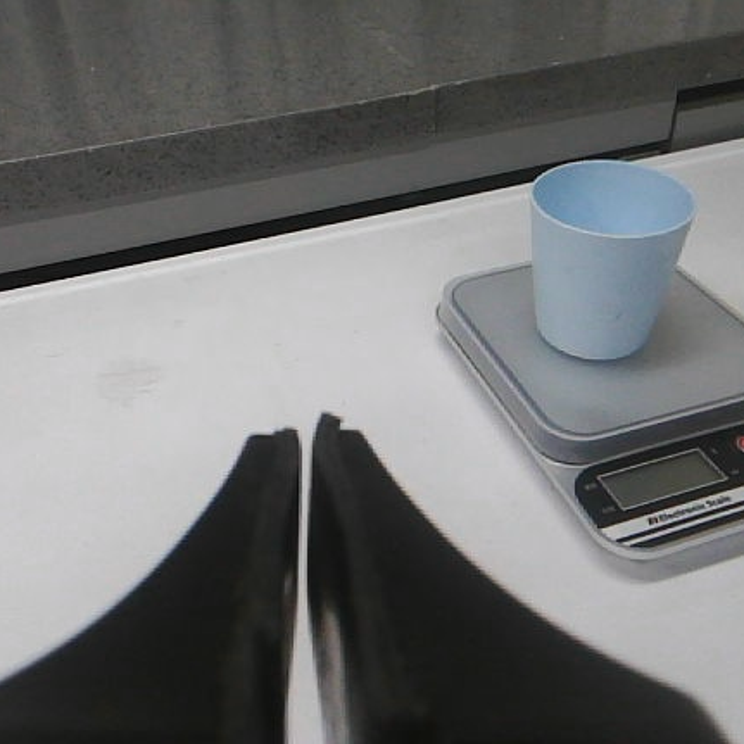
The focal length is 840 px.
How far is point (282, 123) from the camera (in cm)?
58.3
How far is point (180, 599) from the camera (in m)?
0.073
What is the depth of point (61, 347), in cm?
53.9
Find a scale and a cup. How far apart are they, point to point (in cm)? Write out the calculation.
Scale: at (684, 442), depth: about 41.0 cm
Cup: at (611, 218), depth: about 44.4 cm
Offset in the image plane: about 11.3 cm
Depth offset = 44.4 - 41.0 = 3.4 cm
Total distance = sqrt(offset in the image plane^2 + depth offset^2) = sqrt(11.3^2 + 3.4^2) = 11.8 cm
